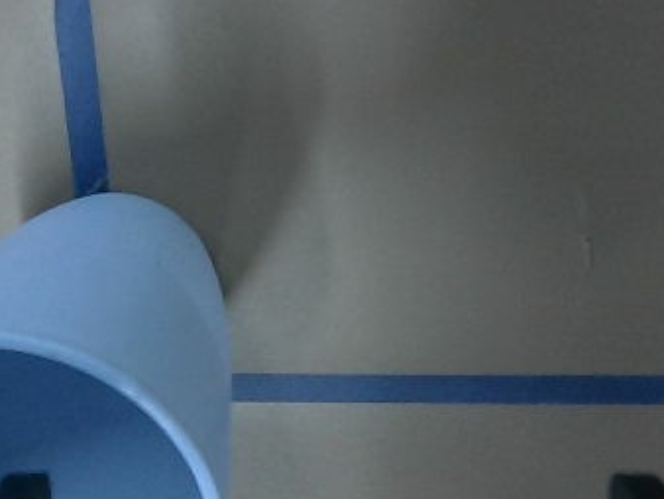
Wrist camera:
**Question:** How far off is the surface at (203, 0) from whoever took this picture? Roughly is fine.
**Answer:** Estimated at 23 cm.

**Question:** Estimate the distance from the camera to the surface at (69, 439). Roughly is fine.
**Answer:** About 23 cm from the camera.

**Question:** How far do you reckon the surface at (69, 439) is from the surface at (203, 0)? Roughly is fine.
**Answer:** Approximately 12 cm.

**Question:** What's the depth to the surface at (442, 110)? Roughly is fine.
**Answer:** I'd say 24 cm.

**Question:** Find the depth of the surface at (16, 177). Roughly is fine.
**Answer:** Looks like 25 cm.

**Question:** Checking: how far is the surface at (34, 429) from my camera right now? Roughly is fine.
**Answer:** Maybe 22 cm.

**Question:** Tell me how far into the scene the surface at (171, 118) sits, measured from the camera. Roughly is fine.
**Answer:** I'd estimate 24 cm.

